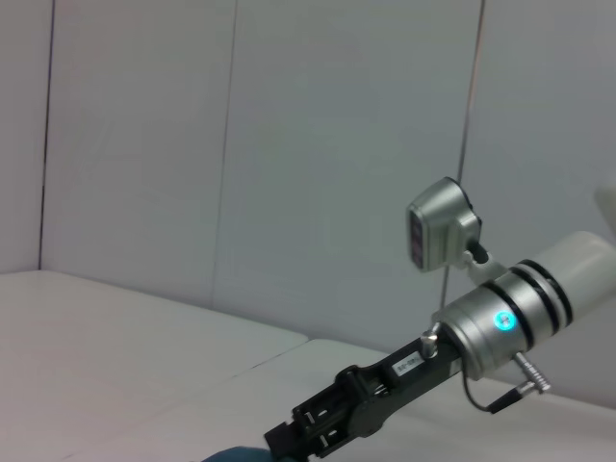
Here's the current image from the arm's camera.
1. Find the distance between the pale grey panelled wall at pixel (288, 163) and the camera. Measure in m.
0.933 m.
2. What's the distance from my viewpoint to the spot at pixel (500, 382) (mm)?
797 mm.
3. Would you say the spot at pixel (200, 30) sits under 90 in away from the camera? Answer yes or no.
Yes.
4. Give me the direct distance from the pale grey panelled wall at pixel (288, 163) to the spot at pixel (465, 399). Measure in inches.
17.3 in.
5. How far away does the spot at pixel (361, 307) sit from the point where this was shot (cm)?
89.9 cm.
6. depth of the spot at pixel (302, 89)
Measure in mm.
912 mm.
